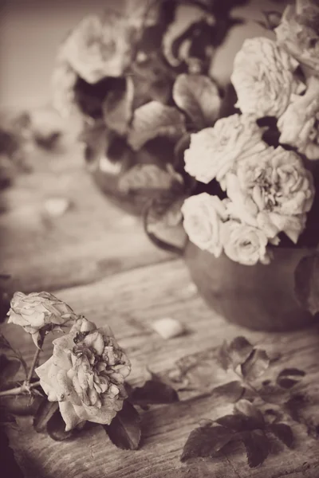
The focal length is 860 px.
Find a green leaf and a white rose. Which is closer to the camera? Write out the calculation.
Green leaf: pixel (155, 123), depth: about 74.1 cm
White rose: pixel (271, 192), depth: about 65.1 cm
Comparison: 65.1 < 74.1
Answer: white rose
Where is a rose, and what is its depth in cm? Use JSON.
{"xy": [86, 374], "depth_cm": 60.5}
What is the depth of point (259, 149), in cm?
64.9
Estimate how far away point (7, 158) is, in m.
1.085
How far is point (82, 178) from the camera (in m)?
1.065
